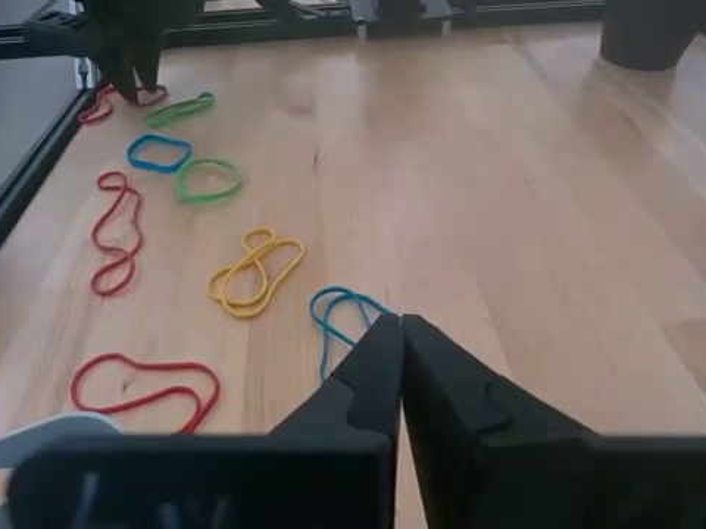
Operator: How far is the spot at (x=212, y=127) from me, looking through this camera? A rough figure will do.
Robot: about 0.46 metres
Operator: is the spot at (x=444, y=257) closer than 0.5 metres to the camera
Robot: yes
Operator: From the camera's point of view, is the spot at (x=589, y=423) more than 0.12 metres away?
Robot: yes
